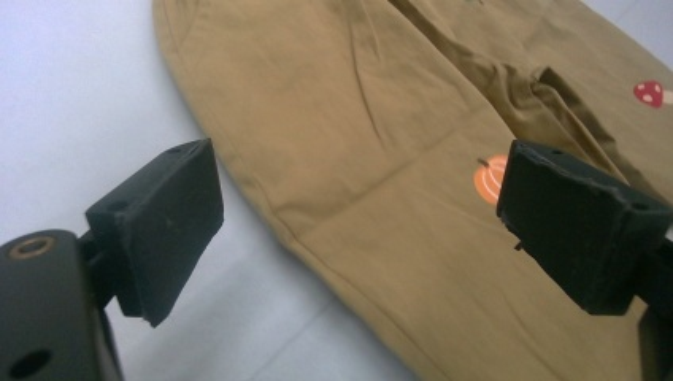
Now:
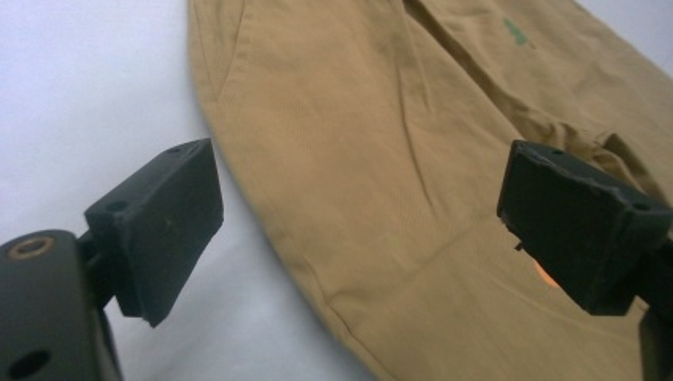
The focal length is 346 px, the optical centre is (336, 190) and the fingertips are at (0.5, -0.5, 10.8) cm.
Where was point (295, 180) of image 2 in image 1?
[249, 115]
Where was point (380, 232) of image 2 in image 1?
[329, 160]
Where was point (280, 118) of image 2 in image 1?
[237, 67]
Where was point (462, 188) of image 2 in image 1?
[408, 122]
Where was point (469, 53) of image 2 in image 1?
[416, 7]
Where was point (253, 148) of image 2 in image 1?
[210, 90]
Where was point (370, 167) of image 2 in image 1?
[322, 108]
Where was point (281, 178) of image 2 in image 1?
[236, 114]
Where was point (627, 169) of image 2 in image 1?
[562, 99]
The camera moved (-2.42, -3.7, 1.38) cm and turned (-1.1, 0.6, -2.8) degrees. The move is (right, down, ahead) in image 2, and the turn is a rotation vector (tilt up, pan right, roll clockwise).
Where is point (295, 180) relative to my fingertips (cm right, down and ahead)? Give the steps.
Match in image 1: (249, 115)
Lens distortion: small
Corrected for the turn = (249, 115) rotated by (1.1, -0.6, 2.8) degrees = (249, 104)
Shift in y = 104 − 180 = -76 px
Pixels from centre = 104 − 190 = -86 px
Depth = (focal length × move down − pixels from centre × move ahead) ÷ shift = (346 × (-3.7) − (-86) × 1.38) ÷ (-76) = (-1280.2 − (-118.68)) ÷ (-76) = -1161.52 ÷ (-76) = 15.3 cm
Right of the camera = (x − centre x) × depth ÷ focal length = (295 − 336) × 15.3 ÷ 346 = -1.8 cm
Down from the camera = (y − centre y) × depth ÷ focal length = (180 − 190) × 15.3 ÷ 346 = -0.4 cm
From the fingertips = (right, down, depth) − fingertips = (-1.8, -0.4, 15.3) − (0.5, -0.5, 10.8) = (-2.3, 0.1, 4.5) cm
Between the fingers? no
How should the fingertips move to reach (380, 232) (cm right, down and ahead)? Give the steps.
Match in image 1: (329, 160)
Lens distortion: small
Corrected for the turn = (329, 160) rotated by (1.1, -0.6, 2.8) degrees = (327, 153)
Shift in y = 153 − 232 = -79 px
Pixels from centre = 153 − 190 = -37 px
Depth = (focal length × move down − pixels from centre × move ahead) ÷ shift = (346 × (-3.7) − (-37) × 1.38) ÷ (-79) = (-1280.2 − (-51.06)) ÷ (-79) = -1229.14 ÷ (-79) = 15.6 cm
Right of the camera = (x − centre x) × depth ÷ focal length = (380 − 336) × 15.6 ÷ 346 = 2.0 cm
Down from the camera = (y − centre y) × depth ÷ focal length = (232 − 190) × 15.6 ÷ 346 = 1.9 cm
From the fingertips = (right, down, depth) − fingertips = (2.0, 1.9, 15.6) − (0.5, -0.5, 10.8) = (1.5, 2.4, 4.8) cm
Between the fingers? no
